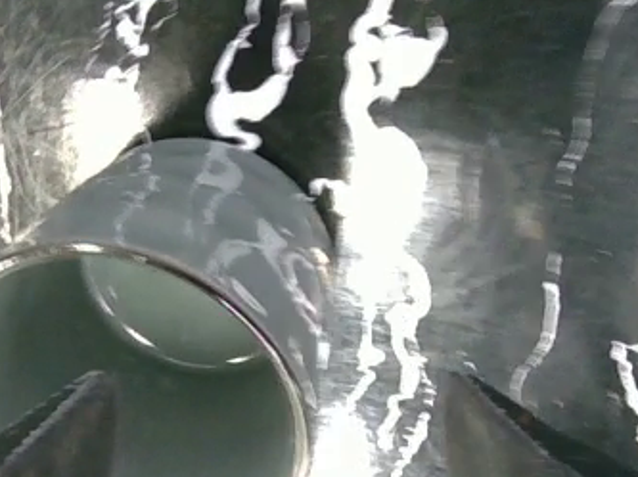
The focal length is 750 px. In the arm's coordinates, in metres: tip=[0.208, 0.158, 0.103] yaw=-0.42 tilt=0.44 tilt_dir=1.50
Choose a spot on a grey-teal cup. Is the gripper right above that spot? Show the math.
Grey-teal cup: at (175, 261)
Spot straight below the gripper: (289, 356)
Gap right in the image ≈ -0.021 m
Gap up in the image ≈ 0.023 m
Image right, in the arm's axes = (cos(yaw), sin(yaw)) = (cos(-0.42), sin(-0.42)) = (0.913, -0.408)
Image up, in the arm's axes = (-sin(yaw), cos(yaw)) = (0.408, 0.913)
Move = gap right * image right + gap up * image up = -0.021 * (0.913, -0.408) + 0.023 * (0.408, 0.913) = (-0.010, 0.030) m
New position = tip + move = (0.208, 0.158) + (-0.010, 0.030) = (0.198, 0.188) m
Length of the move = sqrt((-0.010)^2 + 0.030^2) = 0.032 m
Lined up (within 0.02 m)? 0.032 >= 0.02, so no
